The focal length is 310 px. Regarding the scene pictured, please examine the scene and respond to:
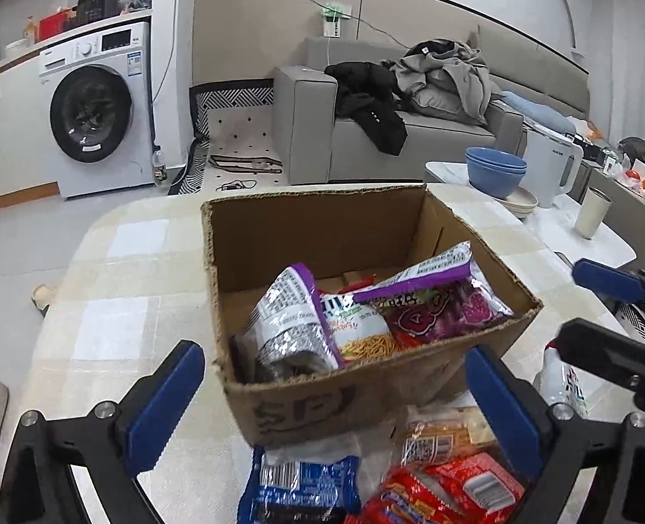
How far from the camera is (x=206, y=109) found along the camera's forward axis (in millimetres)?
2309

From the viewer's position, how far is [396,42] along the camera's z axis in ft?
7.48

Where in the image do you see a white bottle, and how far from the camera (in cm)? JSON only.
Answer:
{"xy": [563, 382], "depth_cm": 20.7}

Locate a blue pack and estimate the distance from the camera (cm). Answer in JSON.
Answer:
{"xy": [300, 494], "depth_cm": 18.2}

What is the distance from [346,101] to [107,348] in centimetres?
182.7

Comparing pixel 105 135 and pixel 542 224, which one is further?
pixel 105 135

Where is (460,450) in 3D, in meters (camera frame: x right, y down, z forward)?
(0.105, 0.148, 0.193)

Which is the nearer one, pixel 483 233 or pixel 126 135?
pixel 483 233

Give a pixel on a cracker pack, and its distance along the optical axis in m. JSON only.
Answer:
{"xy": [440, 436], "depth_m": 0.206}

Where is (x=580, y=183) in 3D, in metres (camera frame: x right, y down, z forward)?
(1.343, -0.401, 1.187)

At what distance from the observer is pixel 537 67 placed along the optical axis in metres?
2.44

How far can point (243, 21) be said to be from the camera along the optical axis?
196.0cm

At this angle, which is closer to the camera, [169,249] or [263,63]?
[169,249]

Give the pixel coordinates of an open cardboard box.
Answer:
(237, 408)

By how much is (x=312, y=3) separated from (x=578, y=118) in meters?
3.65

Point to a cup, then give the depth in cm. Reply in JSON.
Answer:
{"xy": [593, 212], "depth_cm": 77.5}

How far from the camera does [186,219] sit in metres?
0.51

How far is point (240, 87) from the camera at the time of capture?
7.440ft

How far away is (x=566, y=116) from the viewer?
9.100ft

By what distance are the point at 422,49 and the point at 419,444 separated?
108.96 inches

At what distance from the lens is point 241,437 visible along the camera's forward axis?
0.24 meters

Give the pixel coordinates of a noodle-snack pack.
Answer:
(359, 336)

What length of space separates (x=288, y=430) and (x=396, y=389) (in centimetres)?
8.4
